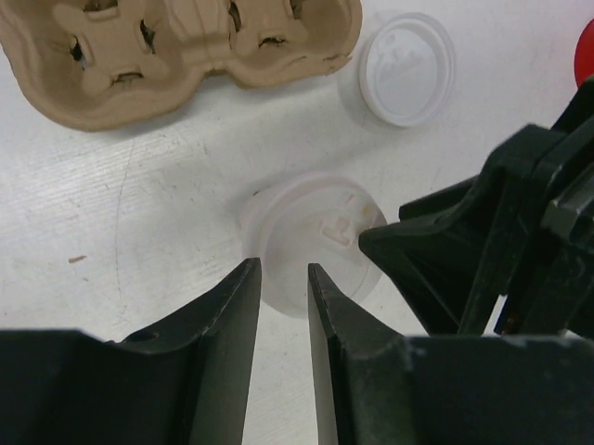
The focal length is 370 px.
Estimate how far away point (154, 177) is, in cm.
28.3
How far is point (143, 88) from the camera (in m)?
0.221
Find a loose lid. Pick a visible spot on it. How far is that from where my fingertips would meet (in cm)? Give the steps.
Where the fingertips would meet: pixel (282, 268), depth ~ 14.9 cm
Loose lid: pixel (407, 65), depth ~ 32.5 cm
Forward = object depth - fingertip depth = 32.5 - 14.9 = 17.6 cm
Right of the fingertips ~ 10.6 cm
Down from the fingertips ~ -16.2 cm
Total distance = sqrt(forward**2 + right**2 + down**2) = sqrt(17.6**2 + 10.6**2 + (-16.2)**2) = 26.2 cm
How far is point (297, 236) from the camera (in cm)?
19.7
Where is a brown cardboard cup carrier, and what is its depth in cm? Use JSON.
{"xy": [187, 47], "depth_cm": 22.1}
